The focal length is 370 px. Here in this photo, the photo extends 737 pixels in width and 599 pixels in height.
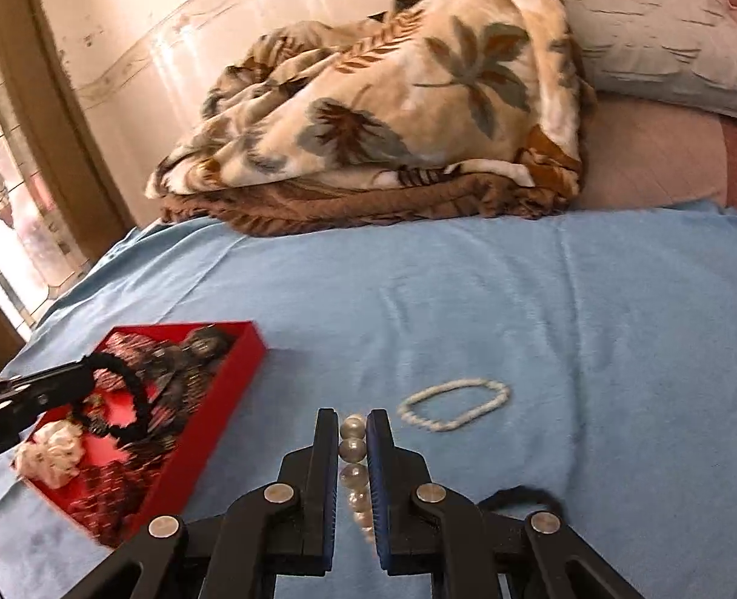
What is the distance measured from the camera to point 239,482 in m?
0.232

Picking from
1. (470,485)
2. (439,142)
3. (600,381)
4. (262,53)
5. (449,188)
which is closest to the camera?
(470,485)

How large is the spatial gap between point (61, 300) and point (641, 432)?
0.964 meters

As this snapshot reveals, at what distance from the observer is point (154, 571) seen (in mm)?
46

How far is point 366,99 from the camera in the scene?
16.37 inches

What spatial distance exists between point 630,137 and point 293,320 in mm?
484

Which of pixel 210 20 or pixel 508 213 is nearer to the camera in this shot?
pixel 508 213

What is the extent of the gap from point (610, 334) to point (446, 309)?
147 mm

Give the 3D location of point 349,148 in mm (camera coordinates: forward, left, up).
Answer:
(445, 22, 192)

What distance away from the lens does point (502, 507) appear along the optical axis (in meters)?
0.177

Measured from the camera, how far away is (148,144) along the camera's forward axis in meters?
1.027

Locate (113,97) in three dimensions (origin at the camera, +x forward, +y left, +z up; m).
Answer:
(0.927, 0.865, 0.723)

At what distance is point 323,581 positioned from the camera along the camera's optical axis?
0.164 metres

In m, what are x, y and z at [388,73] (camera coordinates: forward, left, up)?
(0.398, -0.028, 0.279)

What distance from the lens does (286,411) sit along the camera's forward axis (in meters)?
0.279

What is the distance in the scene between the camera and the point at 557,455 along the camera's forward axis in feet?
0.633

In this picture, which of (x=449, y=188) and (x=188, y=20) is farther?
(x=188, y=20)

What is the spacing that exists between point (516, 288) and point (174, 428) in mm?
312

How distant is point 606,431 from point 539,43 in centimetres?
38.9

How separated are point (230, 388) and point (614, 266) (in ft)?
1.242

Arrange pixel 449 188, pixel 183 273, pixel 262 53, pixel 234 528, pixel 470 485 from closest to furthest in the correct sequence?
1. pixel 234 528
2. pixel 470 485
3. pixel 449 188
4. pixel 183 273
5. pixel 262 53

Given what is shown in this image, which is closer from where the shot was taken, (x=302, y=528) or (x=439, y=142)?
(x=302, y=528)

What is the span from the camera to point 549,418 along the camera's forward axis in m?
0.215
